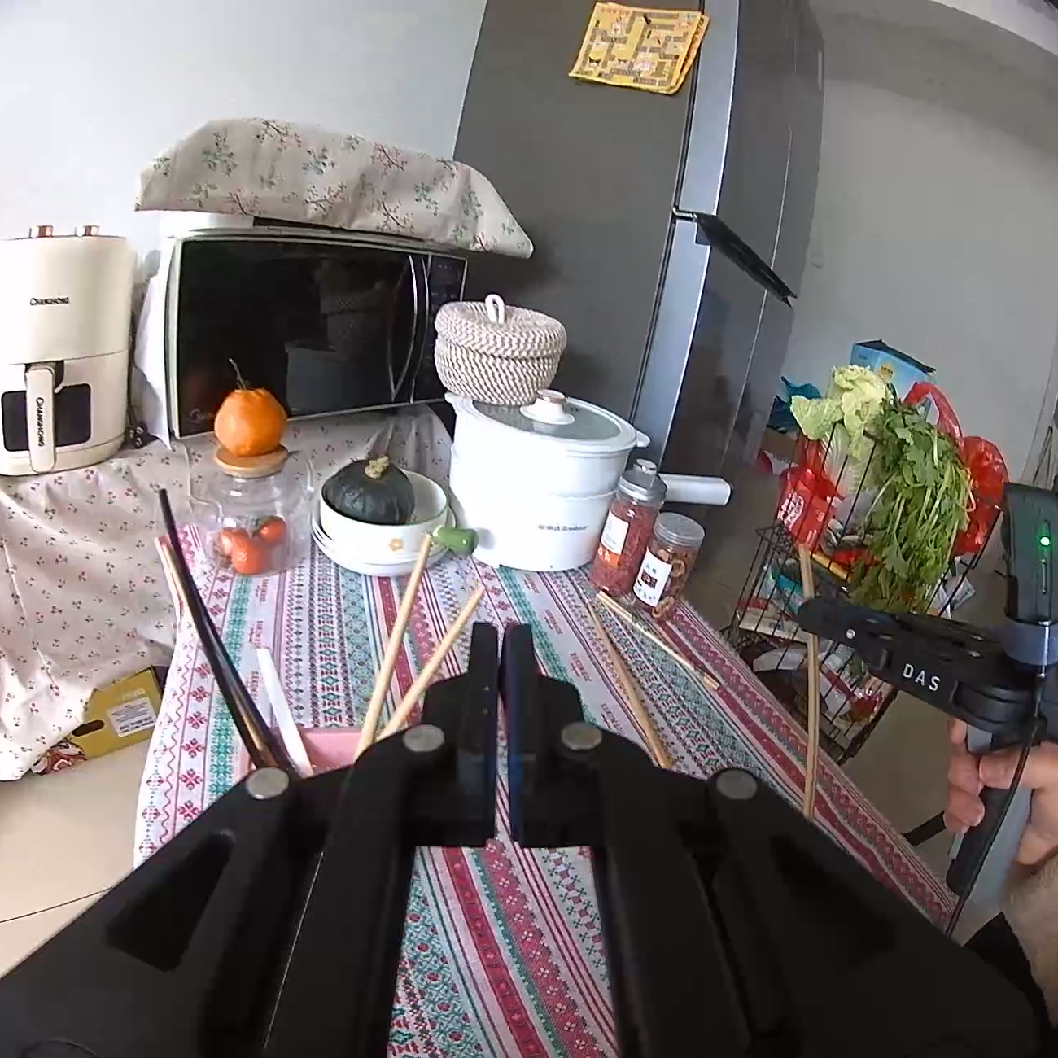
(1) To approach the dark squash, should a gripper at the image's centre head left or right in the picture?
Solution: Left
(2) Held up at the same distance, which would hide a larger area of the wall behind it, the white pot @ 533,475 or the dark squash?
Solution: The white pot
(3) If a report wrongly lists one of the dark squash or the white pot @ 533,475 as the smaller, which one does it list?
Solution: The white pot
(4) If the dark squash were shoved to the left across the picture, would it head toward the middle or the edge?
Solution: The edge
